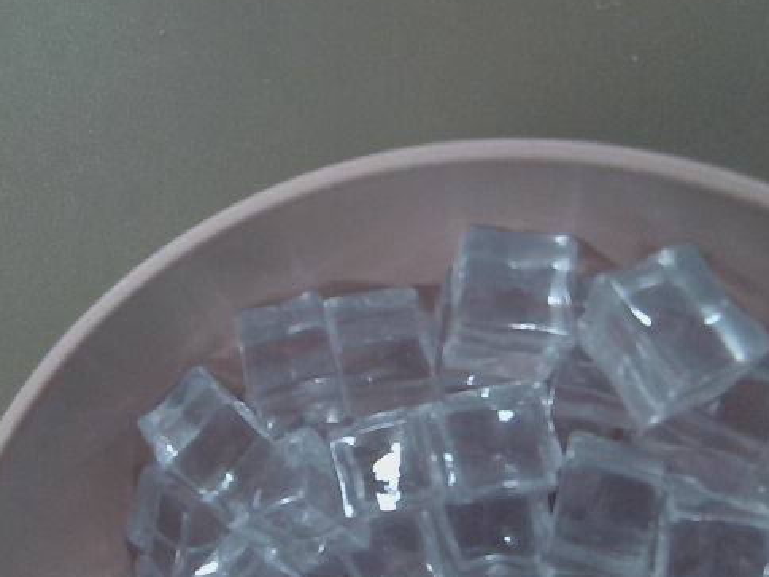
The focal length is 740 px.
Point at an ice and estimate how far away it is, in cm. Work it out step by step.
Pixel: (669, 339)
Endpoints: (625, 271), (715, 396)
Size in the image = √((715 − 625)² + (396 − 271)²) = 154 px
Physical size ≈ 2.6 cm
Distance from the camera = focal length × physical size / size in the image = 740 × 2.6 / 154 = 12.5 cm
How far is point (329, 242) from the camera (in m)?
0.146
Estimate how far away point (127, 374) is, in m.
0.150
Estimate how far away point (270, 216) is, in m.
0.131
